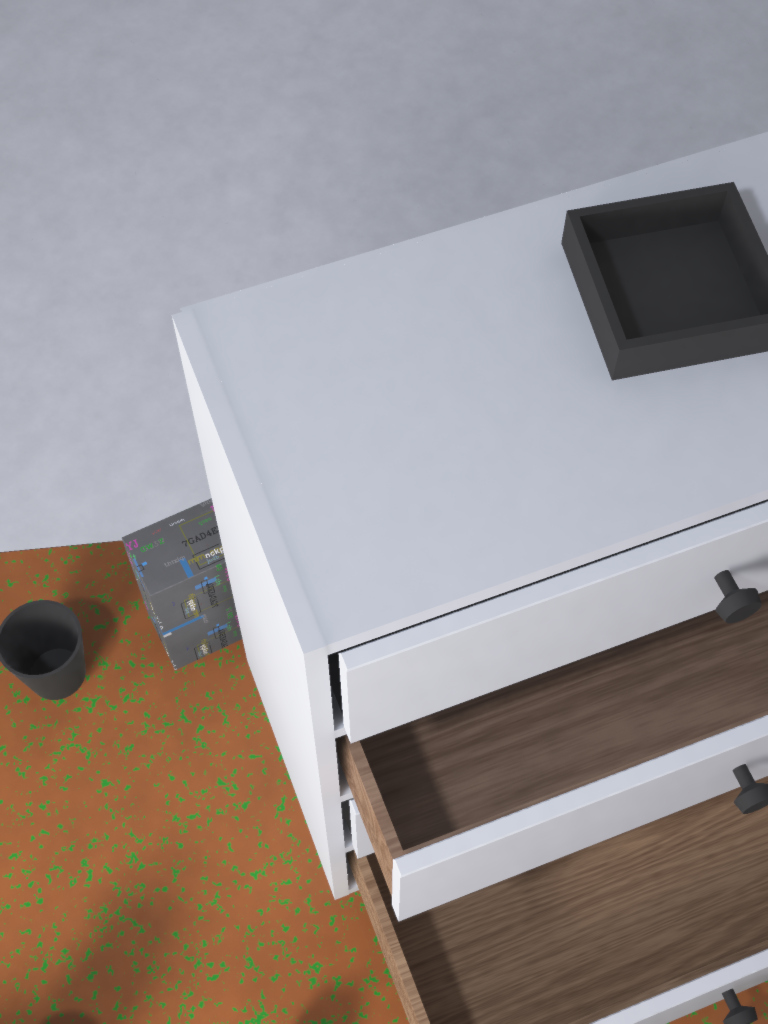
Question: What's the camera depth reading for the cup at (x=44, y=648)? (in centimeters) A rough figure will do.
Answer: Approximately 131 centimetres

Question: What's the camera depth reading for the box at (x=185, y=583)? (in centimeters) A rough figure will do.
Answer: Approximately 118 centimetres

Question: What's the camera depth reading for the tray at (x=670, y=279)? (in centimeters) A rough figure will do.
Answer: Approximately 86 centimetres

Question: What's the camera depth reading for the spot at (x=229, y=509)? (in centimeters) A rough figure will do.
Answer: Approximately 91 centimetres

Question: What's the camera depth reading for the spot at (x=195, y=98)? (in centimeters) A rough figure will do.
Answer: Approximately 281 centimetres

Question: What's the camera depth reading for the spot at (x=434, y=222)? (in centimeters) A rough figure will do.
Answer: Approximately 265 centimetres

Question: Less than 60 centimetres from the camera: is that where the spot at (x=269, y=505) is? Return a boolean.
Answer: False

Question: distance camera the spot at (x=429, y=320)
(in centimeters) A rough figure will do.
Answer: Approximately 85 centimetres

